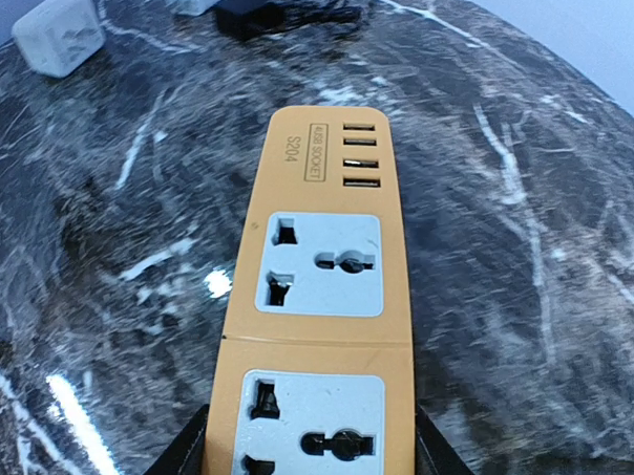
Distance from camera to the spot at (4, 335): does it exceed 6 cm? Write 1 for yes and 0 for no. 1
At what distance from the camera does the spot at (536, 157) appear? 19.8 cm
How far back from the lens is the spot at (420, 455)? 7.2 cm
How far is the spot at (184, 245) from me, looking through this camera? 16.2 cm
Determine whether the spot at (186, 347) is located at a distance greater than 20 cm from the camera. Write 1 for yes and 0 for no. 0
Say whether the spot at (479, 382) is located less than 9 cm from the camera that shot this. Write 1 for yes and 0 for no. 0
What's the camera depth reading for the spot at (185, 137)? 19.5 cm
